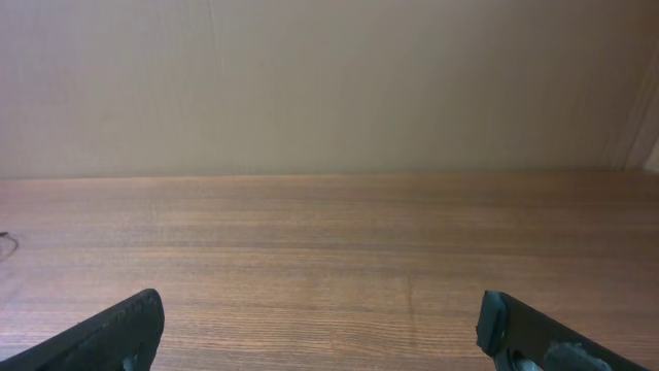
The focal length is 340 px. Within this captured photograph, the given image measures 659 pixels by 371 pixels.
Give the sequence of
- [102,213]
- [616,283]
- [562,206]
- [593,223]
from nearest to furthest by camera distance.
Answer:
1. [616,283]
2. [593,223]
3. [562,206]
4. [102,213]

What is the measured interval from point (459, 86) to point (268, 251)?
41.7 cm

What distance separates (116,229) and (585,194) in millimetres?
712

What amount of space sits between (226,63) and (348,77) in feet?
0.696

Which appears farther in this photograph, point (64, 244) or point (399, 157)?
point (399, 157)

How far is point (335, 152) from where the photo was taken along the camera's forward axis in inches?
24.83

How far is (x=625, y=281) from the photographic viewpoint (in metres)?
0.348

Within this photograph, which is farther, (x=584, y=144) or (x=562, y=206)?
(x=584, y=144)

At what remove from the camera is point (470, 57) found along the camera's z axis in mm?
544

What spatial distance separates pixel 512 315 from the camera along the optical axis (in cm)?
8.2

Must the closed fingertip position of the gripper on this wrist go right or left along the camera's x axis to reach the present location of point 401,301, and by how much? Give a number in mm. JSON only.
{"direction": "right", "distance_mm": 76}

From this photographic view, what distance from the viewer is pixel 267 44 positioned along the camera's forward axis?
1.822ft

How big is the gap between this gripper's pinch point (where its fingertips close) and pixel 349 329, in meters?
0.238

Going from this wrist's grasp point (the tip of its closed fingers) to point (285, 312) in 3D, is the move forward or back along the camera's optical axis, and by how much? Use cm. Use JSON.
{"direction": "forward", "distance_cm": 23.6}

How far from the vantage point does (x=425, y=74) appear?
1.838 ft

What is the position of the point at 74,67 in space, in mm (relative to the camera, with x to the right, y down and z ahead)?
(-449, -209, 590)

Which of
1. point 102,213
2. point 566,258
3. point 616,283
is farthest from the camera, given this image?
point 102,213

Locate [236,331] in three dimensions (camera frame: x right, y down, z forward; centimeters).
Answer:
(-8.5, 13.8, 31.3)

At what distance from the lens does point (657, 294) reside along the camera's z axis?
330 mm

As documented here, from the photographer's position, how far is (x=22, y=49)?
58.3cm

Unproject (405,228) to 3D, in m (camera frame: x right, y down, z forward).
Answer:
(0.108, 0.059, 0.455)

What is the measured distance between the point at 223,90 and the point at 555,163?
0.618 m

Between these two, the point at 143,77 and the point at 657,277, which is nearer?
the point at 657,277

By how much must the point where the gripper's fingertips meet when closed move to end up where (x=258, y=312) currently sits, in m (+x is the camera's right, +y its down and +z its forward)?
(-0.067, 0.093, 0.238)

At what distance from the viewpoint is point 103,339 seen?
0.069 meters

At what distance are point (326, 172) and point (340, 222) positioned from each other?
0.189m

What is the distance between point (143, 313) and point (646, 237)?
0.553 metres
